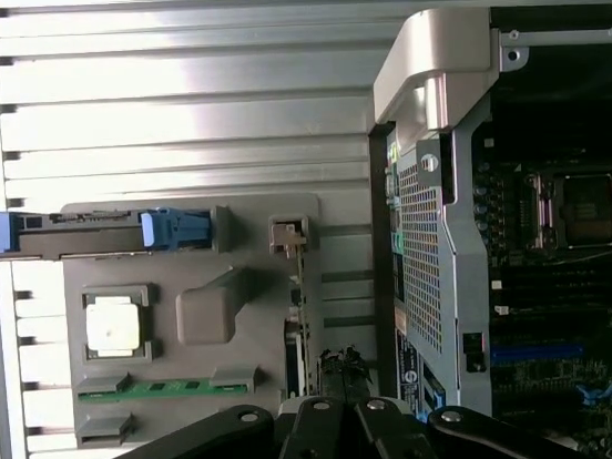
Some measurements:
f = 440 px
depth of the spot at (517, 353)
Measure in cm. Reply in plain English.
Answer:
The z-distance from the camera to the spot at (517, 353) is 35.6 cm.
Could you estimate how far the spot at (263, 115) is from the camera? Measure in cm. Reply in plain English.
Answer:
The camera sees the spot at (263, 115) at a depth of 37.8 cm.
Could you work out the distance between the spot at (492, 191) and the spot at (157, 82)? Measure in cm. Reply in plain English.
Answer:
The distance from the spot at (492, 191) to the spot at (157, 82) is 29.7 cm.
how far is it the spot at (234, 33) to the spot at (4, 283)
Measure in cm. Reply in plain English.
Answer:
The distance from the spot at (234, 33) to the spot at (4, 283) is 29.2 cm.
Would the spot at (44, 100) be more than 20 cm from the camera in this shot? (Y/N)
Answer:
Y
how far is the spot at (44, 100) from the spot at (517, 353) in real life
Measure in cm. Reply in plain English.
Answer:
The spot at (517, 353) and the spot at (44, 100) sit about 45.5 cm from each other.
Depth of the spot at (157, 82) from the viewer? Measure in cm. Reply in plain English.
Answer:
The distance between the lens and the spot at (157, 82) is 37.9 cm.
